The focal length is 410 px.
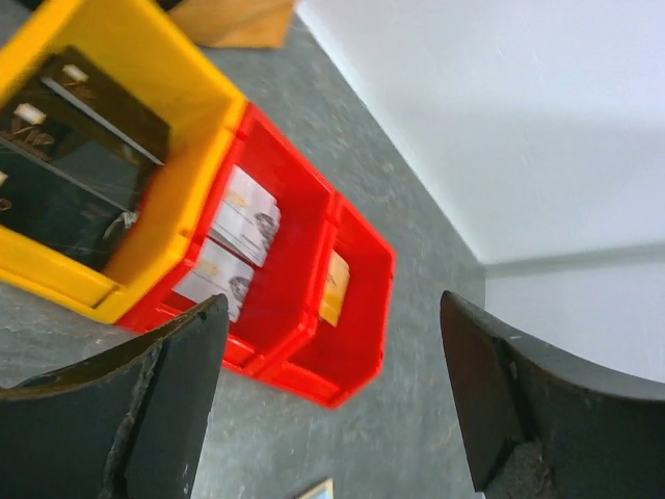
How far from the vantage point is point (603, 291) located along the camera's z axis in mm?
882

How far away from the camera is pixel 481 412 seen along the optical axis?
0.11 metres

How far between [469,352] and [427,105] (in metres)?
0.59

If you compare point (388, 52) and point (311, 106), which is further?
point (388, 52)

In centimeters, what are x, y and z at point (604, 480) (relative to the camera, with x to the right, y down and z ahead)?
(4.0, 3.5, 6.1)

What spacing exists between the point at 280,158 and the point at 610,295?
842mm

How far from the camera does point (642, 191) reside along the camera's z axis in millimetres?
738

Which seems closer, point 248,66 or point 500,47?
point 248,66

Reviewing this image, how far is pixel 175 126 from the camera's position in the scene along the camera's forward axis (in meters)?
0.33

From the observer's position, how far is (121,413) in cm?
7.7

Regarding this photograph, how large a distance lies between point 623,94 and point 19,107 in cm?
70.0

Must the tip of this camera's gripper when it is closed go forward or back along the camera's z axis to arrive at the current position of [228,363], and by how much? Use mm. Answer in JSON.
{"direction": "forward", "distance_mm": 165}

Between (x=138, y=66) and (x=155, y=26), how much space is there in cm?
4.0

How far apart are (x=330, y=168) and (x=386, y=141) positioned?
0.18m

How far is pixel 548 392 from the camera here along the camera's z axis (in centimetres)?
7.3

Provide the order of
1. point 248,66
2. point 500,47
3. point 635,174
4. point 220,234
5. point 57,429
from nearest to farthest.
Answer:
1. point 57,429
2. point 220,234
3. point 248,66
4. point 500,47
5. point 635,174

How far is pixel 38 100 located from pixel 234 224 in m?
0.16

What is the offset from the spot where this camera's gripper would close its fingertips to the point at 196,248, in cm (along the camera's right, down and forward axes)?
(-8.6, -2.1, 10.3)

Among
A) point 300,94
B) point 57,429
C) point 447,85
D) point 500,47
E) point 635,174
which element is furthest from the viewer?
point 635,174

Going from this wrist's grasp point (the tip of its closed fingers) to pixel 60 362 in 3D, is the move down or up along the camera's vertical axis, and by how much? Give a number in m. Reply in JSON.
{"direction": "down", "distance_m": 0.050}

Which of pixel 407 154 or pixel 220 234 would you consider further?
pixel 407 154

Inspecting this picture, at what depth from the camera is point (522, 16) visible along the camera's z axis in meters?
0.51

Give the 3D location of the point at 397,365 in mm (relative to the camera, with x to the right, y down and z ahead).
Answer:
(85, 167, 593)

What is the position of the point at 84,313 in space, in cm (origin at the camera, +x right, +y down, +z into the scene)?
(-15.3, 3.8, 24.2)

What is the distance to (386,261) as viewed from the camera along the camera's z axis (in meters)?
0.46

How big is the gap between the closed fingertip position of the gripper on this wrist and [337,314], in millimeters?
301

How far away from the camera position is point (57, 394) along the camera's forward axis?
6.0 cm
